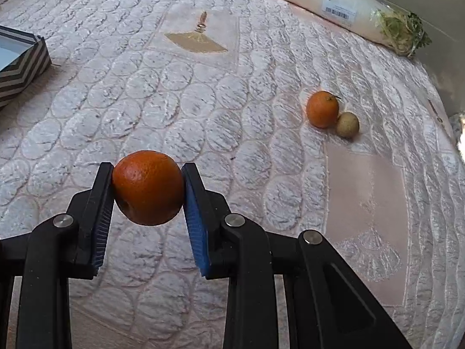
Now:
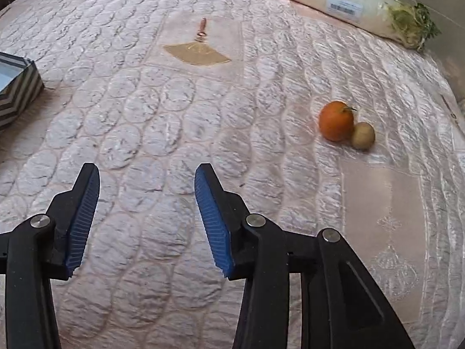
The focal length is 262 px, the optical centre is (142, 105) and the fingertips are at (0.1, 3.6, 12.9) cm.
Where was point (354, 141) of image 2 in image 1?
[339, 129]
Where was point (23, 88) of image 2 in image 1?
[31, 62]
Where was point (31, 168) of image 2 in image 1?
[35, 134]
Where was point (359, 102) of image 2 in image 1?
[346, 97]
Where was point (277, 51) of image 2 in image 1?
[271, 46]
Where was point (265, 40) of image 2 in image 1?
[261, 35]
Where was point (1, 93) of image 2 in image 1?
[11, 64]
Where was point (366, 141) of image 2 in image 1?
[350, 130]
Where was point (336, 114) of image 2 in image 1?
[322, 102]
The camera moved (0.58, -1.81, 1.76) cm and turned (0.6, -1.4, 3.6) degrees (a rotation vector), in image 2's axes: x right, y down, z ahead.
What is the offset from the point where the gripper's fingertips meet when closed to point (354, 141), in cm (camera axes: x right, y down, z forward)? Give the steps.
Match in image 1: (339, 129)
Lens distortion: too large to triangulate
Estimated depth: about 16.3 cm
Right of the camera: about 17.6 cm
Down from the camera: about 3.1 cm
Offset = (right, down, depth) - fingertips = (17.6, 3.1, 16.3) - (0.1, 3.6, 12.9) = (17.5, -0.5, 3.4) cm
Is that point where the fingertips would close? no
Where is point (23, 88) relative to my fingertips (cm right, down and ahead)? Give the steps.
Match in image 1: (31, 62)
Lens distortion: too large to triangulate
Estimated depth: about 23.3 cm
Right of the camera: about -11.5 cm
Down from the camera: about -1.6 cm
Offset = (right, down, depth) - fingertips = (-11.5, -1.6, 23.3) - (0.1, 3.6, 12.9) = (-11.6, -5.2, 10.4) cm
Is that point where the fingertips would close? no
